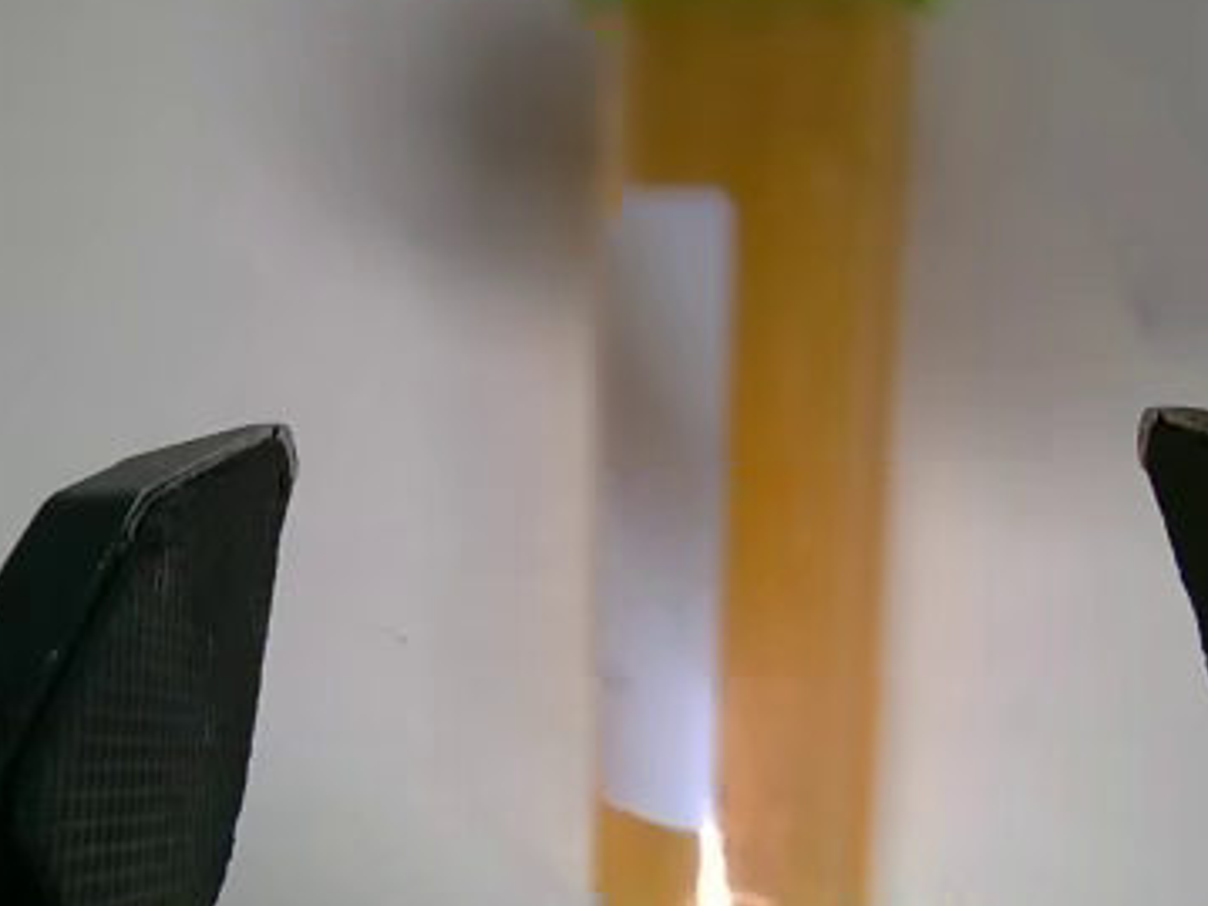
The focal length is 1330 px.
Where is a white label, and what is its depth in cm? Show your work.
Position in the image: (671, 237)
Endpoints: (654, 819), (670, 189)
Apparent size = √((670 - 654)² + (819 - 189)²) = 630 px
Real size ≈ 6.0 cm
Depth = focal length · real size / apparent size = 1330 · 6.0 / 630 = 12.7 cm
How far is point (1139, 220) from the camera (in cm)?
13.2
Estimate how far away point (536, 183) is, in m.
0.143
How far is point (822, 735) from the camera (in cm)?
12.6
